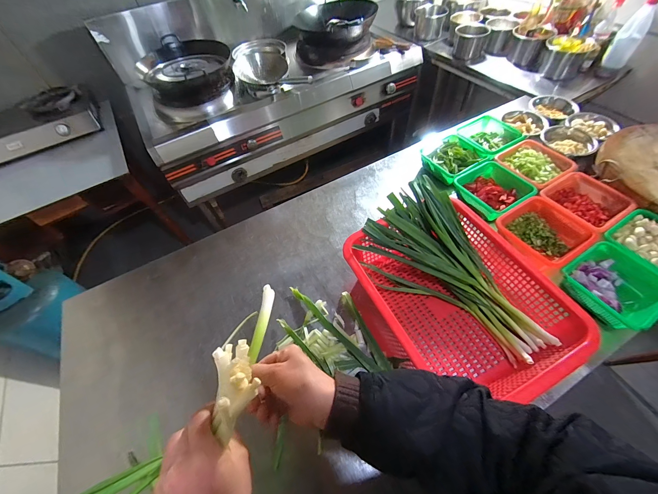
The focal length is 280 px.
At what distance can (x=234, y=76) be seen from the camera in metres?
1.410

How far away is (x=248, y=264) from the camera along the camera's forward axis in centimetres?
78.1

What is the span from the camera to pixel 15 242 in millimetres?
1206

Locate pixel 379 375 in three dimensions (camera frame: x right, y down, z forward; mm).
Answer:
(56, 144, 311)

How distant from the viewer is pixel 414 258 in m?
0.669

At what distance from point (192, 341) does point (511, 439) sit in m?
0.640

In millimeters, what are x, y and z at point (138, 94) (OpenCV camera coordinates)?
(-972, -778, 1418)

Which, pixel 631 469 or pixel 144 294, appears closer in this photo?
pixel 631 469

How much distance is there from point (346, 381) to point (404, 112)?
187.6 cm

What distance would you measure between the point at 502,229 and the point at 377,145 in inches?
52.61

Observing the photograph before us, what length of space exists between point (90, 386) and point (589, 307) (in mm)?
1114

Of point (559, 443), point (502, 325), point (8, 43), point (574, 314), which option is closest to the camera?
point (559, 443)

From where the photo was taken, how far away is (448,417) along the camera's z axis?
0.920 feet

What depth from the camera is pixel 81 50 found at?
4.487 feet

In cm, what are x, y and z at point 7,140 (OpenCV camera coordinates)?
(-143.0, -47.2, 123.8)

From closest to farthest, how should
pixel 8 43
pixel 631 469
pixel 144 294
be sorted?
pixel 631 469 → pixel 144 294 → pixel 8 43

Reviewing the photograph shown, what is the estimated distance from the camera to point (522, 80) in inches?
50.50

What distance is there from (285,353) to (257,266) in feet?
1.558

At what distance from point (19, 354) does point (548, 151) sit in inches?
79.87

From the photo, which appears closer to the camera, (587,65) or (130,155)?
(587,65)

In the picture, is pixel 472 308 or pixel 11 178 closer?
pixel 472 308

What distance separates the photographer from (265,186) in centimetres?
175.9

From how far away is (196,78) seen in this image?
1208 mm
